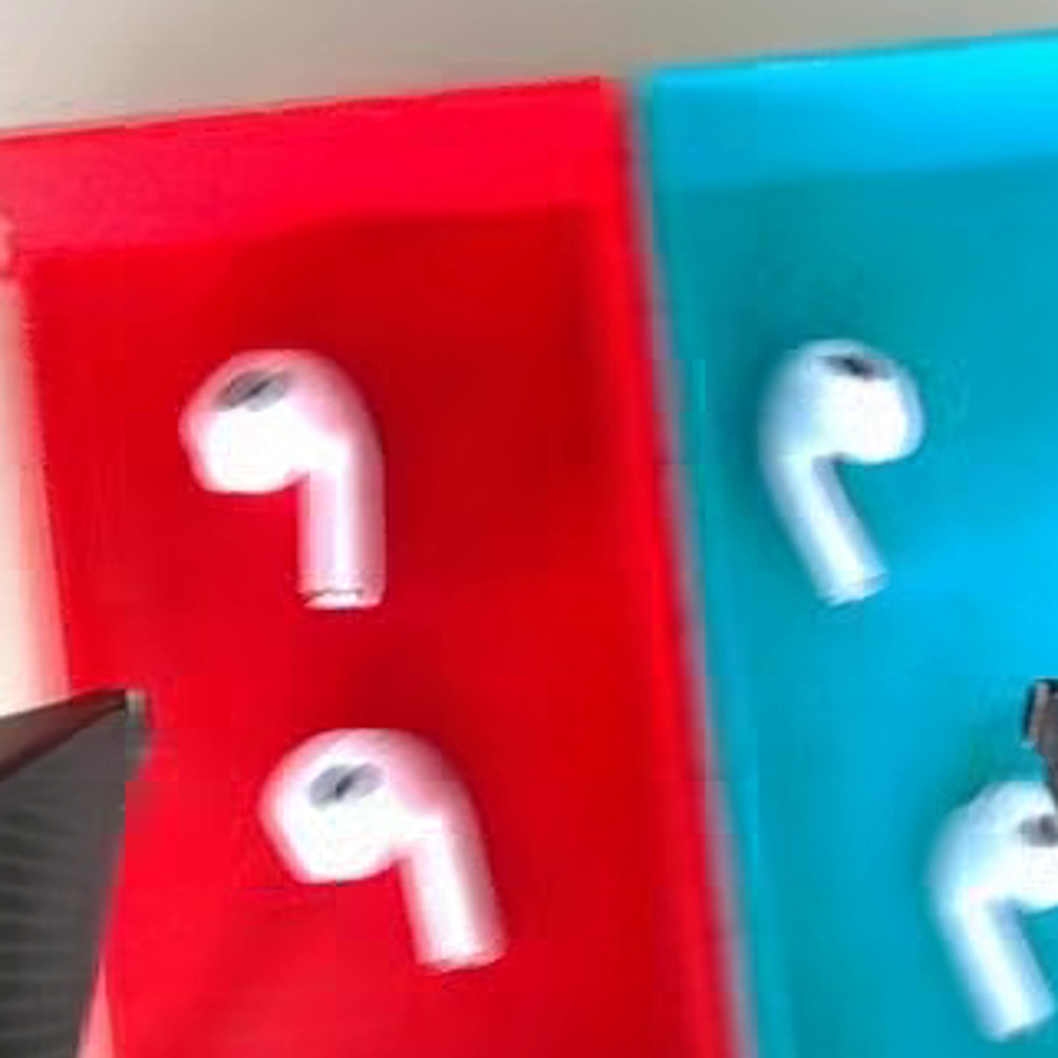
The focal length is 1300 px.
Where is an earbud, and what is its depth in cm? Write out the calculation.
Pixel: (278, 416)
Edges: (221, 370), (380, 550)
Size in the image = √((380 - 221)² + (550 - 370)²) = 240 px
Actual size ≈ 3.5 cm
Depth = focal length × actual size / size in the image = 1300 × 3.5 / 240 = 19.0 cm
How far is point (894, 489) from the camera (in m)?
0.20
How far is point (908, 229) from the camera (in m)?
0.20
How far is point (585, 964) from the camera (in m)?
0.19
